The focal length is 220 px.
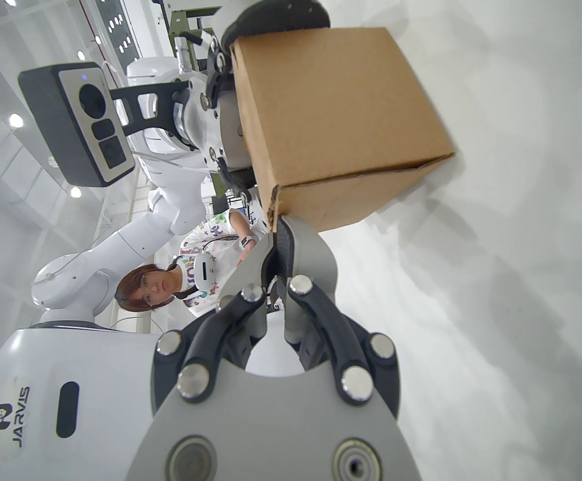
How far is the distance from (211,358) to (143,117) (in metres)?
0.21

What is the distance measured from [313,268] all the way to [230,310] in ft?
0.12

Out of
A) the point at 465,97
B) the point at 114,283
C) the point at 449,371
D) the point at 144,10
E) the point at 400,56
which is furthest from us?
the point at 144,10

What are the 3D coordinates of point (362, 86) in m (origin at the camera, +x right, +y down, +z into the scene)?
(0.034, -0.063, 0.094)

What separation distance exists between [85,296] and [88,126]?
474 mm

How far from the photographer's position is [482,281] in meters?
0.09

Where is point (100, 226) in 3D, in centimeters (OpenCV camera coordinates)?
(-394.7, -0.4, 437.5)

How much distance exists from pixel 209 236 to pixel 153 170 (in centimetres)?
67.8

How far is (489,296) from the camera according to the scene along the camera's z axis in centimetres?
8.9

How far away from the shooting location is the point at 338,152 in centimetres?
8.6

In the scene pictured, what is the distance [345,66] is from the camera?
0.10m

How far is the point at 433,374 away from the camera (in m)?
0.14

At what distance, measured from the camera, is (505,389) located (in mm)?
87

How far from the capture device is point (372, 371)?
0.199 feet

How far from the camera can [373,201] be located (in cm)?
12.5

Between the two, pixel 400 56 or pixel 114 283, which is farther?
pixel 114 283

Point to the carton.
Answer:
[338,114]

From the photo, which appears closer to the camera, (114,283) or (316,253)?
(316,253)
